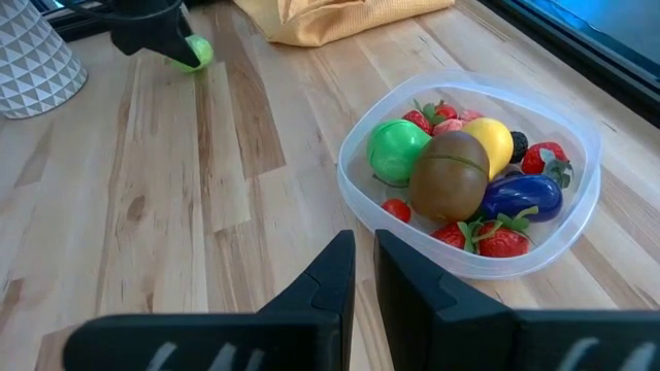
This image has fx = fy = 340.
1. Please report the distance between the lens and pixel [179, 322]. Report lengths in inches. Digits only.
1.4
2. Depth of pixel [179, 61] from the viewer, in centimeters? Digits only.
40.2
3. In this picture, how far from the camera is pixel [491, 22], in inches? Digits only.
17.0
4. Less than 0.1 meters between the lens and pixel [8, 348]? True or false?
False
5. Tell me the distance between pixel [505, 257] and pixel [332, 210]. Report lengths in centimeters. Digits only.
13.9
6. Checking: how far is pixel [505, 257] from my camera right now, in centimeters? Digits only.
22.0
